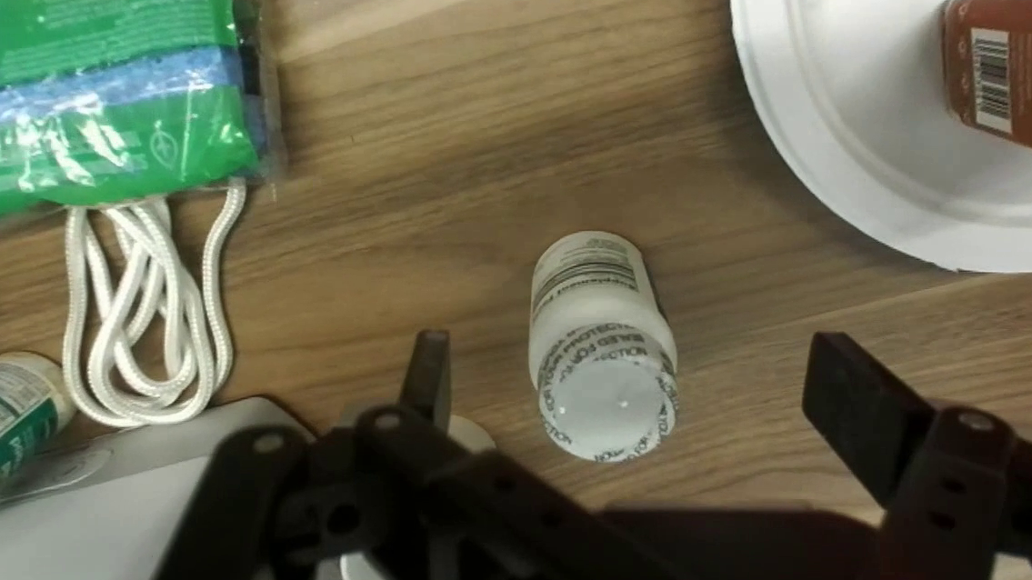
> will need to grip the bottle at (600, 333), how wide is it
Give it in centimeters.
4.3 cm.
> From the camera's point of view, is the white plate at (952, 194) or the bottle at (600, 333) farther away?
The white plate.
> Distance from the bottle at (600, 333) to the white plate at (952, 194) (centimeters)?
14.0 cm.
